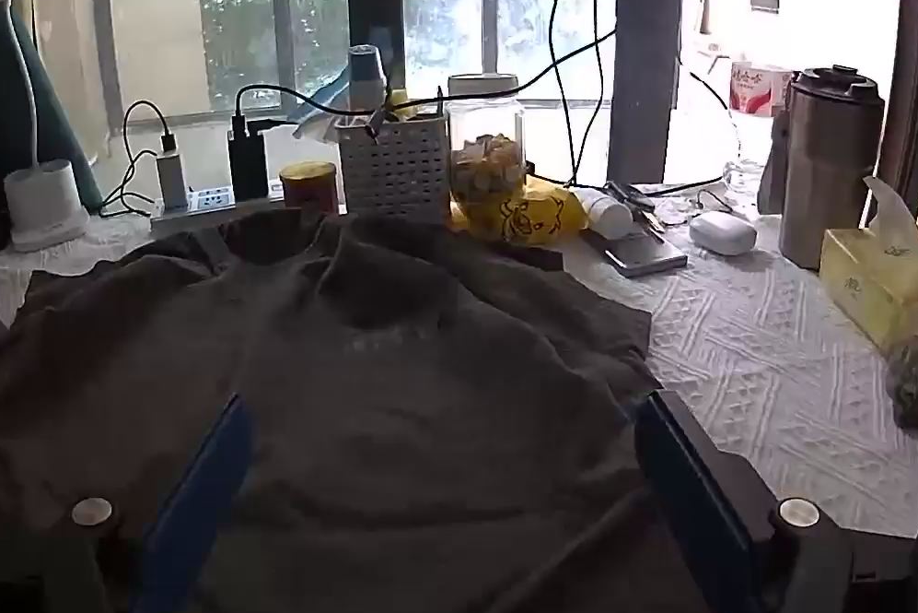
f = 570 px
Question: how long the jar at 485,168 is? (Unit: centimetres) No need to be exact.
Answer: 11 centimetres

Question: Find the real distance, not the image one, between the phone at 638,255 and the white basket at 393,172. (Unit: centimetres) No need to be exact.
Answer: 22 centimetres

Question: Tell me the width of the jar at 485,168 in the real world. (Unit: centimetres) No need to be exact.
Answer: 7 centimetres

